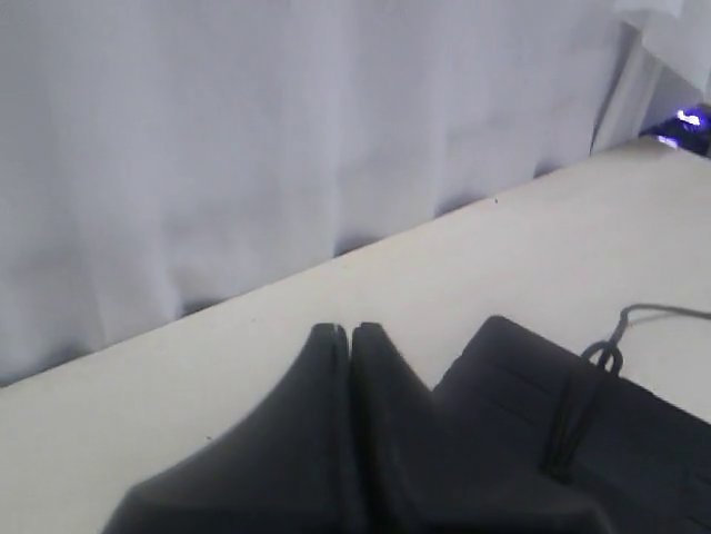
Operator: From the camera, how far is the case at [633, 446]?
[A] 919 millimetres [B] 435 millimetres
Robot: [B] 435 millimetres
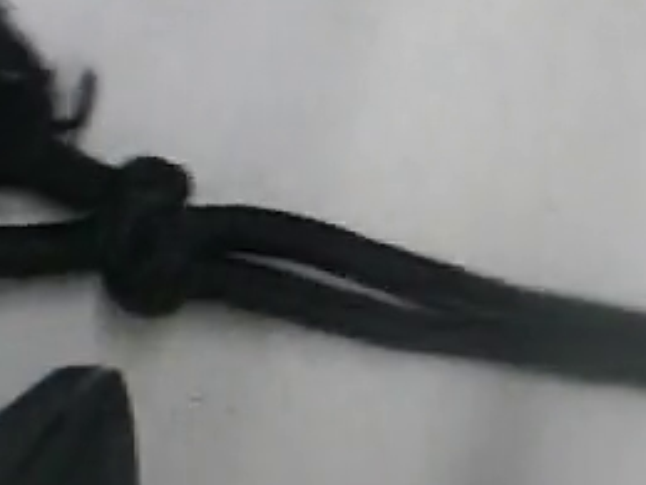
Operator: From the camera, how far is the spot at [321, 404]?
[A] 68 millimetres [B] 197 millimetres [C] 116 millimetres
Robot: [B] 197 millimetres
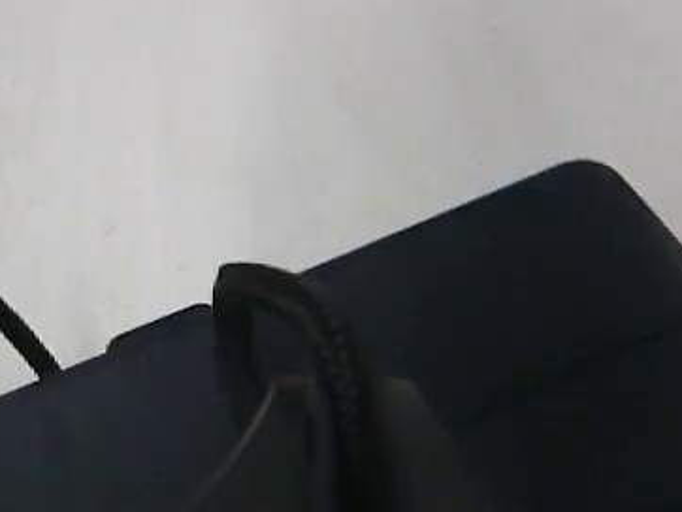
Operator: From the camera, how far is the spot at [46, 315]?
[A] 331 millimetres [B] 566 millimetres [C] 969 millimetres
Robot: [A] 331 millimetres
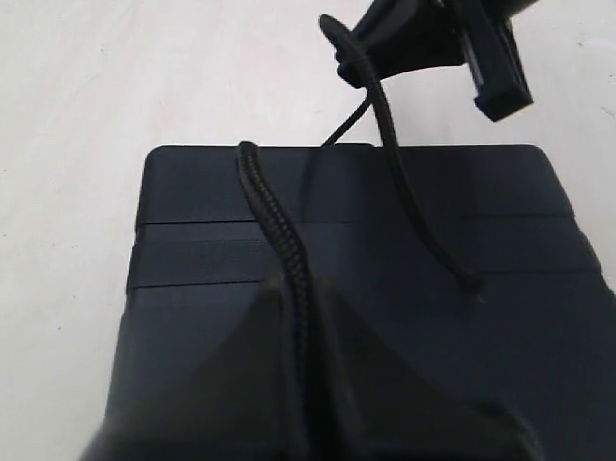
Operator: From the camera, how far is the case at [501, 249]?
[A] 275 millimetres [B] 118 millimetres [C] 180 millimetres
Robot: [A] 275 millimetres
